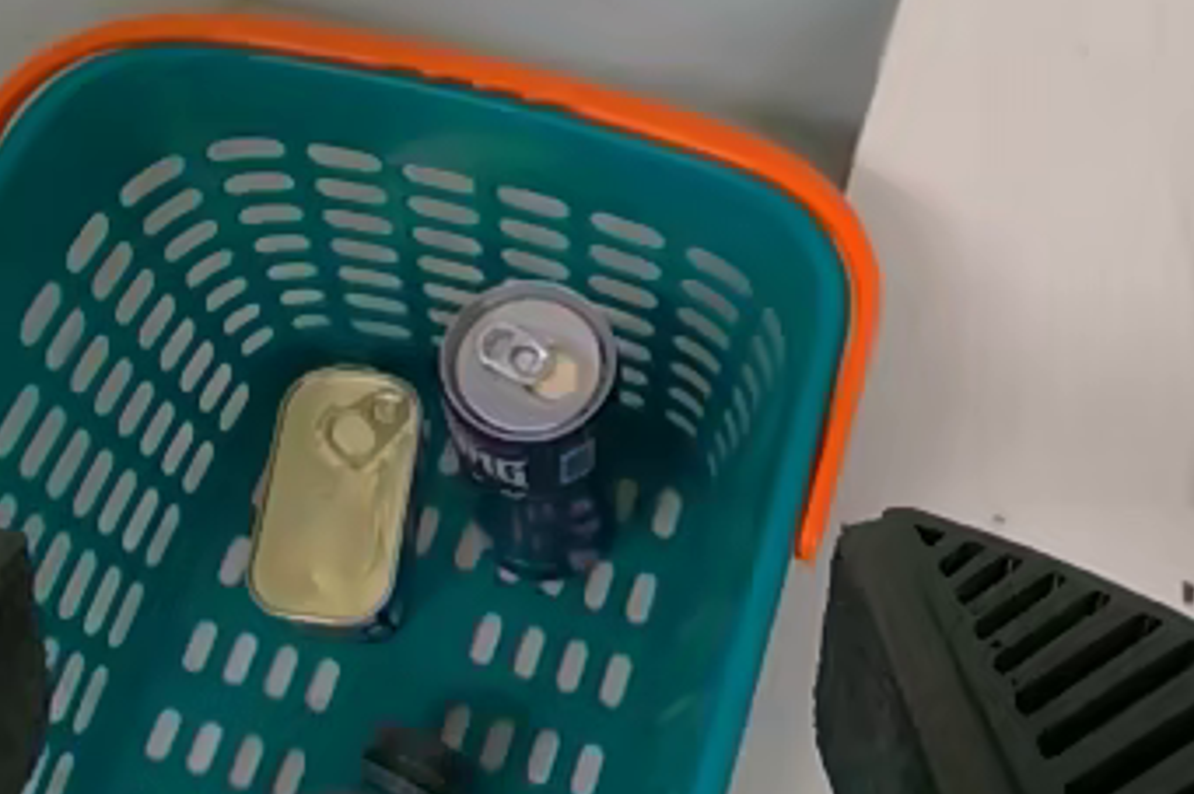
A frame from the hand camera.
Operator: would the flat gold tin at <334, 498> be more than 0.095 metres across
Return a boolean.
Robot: false
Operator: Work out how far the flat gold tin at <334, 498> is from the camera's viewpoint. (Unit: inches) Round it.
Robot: about 20 inches
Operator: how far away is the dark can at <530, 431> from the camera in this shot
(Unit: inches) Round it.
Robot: about 16 inches
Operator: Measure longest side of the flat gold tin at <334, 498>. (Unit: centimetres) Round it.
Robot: about 10 centimetres
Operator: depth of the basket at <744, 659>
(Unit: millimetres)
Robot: about 331 millimetres
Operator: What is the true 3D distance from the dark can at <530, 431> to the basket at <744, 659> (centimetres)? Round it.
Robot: about 11 centimetres
